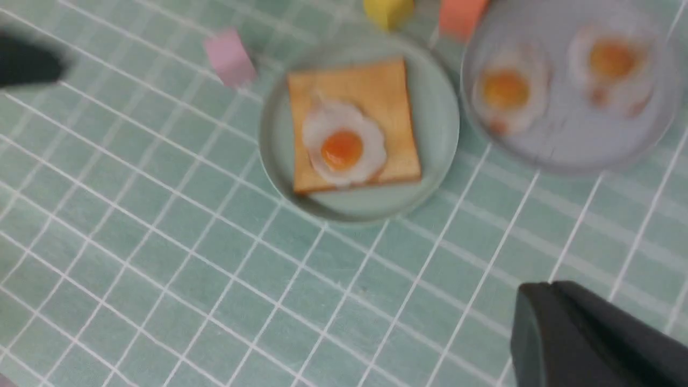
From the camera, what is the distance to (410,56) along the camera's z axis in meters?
0.467

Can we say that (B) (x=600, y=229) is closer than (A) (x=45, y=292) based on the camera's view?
Yes

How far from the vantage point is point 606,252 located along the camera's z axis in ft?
1.369

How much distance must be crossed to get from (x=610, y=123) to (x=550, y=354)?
417mm

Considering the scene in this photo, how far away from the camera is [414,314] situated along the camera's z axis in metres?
0.419

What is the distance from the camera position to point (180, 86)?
50.5cm

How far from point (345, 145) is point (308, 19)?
0.160 m

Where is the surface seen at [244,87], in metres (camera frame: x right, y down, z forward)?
(-0.111, -0.116, 0.496)

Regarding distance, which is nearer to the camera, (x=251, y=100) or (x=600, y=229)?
(x=600, y=229)

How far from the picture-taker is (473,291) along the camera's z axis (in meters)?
0.420

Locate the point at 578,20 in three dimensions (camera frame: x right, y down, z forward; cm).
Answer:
(21.2, -17.2, 46.4)

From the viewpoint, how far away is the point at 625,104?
442 millimetres

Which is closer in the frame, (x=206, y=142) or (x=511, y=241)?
(x=511, y=241)

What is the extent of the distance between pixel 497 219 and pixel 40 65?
0.356m

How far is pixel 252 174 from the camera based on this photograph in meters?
0.470

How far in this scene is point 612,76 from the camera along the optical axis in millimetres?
446

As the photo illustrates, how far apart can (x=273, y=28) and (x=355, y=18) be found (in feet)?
0.282

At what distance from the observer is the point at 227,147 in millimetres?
481

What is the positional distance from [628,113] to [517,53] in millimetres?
113

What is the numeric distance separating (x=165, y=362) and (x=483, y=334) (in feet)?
0.900

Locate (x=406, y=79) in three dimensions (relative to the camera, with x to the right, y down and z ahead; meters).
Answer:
(0.049, -0.116, 0.463)
